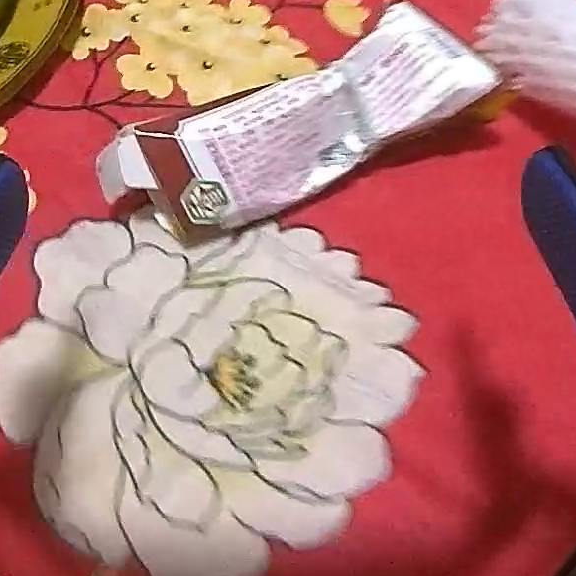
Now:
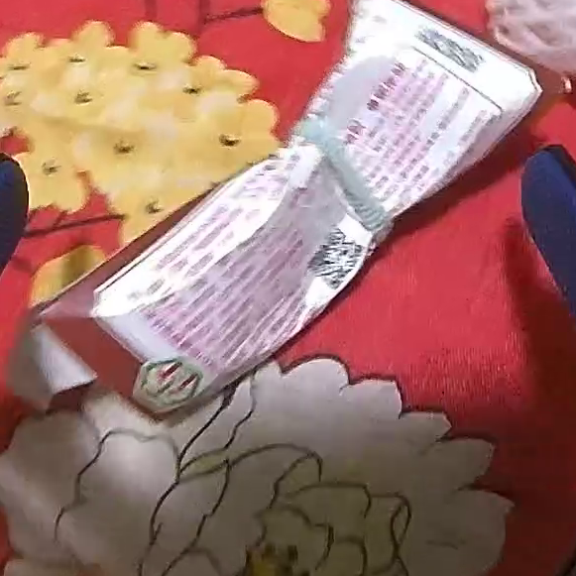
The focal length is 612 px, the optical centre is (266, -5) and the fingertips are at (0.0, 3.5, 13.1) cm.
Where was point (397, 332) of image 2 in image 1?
[366, 223]
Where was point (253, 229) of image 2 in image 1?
[292, 108]
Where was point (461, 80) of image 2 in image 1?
[444, 62]
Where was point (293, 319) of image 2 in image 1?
[299, 188]
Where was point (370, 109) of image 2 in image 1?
[382, 66]
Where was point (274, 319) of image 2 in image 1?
[286, 182]
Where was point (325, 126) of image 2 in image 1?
[351, 67]
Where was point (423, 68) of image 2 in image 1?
[421, 48]
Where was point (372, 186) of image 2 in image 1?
[372, 116]
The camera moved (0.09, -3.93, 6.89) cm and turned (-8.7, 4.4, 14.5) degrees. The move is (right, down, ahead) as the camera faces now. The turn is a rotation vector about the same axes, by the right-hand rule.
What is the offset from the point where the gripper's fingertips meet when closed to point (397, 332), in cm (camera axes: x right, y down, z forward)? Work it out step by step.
Match in image 1: (366, 223)
Lens distortion: too large to triangulate
Estimated depth ~ 11.7 cm
Right of the camera ~ 2.9 cm
Down from the camera ~ 7.4 cm
Offset = (right, down, depth) - fingertips = (2.9, 7.4, 11.7) - (0.0, 3.5, 13.1) = (2.9, 3.9, -1.4) cm
Between the fingers? no
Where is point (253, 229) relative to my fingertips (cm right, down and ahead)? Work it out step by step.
Match in image 1: (292, 108)
Lens distortion: significant, but it mostly cancels in the depth
Corrected for the turn = (292, 108) rotated by (8.7, -4.4, -14.5) degrees = (261, 11)
Shift in y = 11 - 229 = -218 px
Pixels from centre = 11 - (-5) = 16 px
Depth = (focal length * move down - pixels from centre * move ahead) / shift = (612 * (-3.93) - 16 * 6.89) / (-218) = (-2405.16 - 110.24) / (-218) = -2515.4 / (-218) = 11.5 cm
Right of the camera ~ -0.3 cm
Down from the camera ~ 4.7 cm
Offset = (right, down, depth) - fingertips = (-0.3, 4.7, 11.5) - (0.0, 3.5, 13.1) = (-0.3, 1.2, -1.6) cm
Between the fingers? yes
